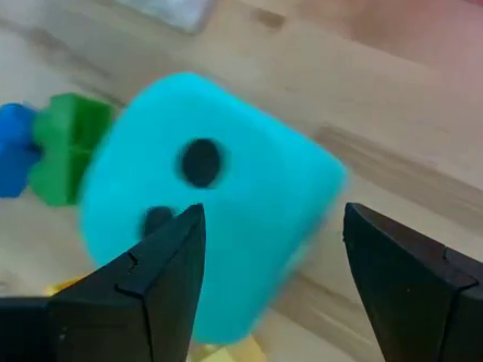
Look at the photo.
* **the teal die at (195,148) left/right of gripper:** Left.
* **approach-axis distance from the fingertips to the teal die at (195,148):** 1.8cm.
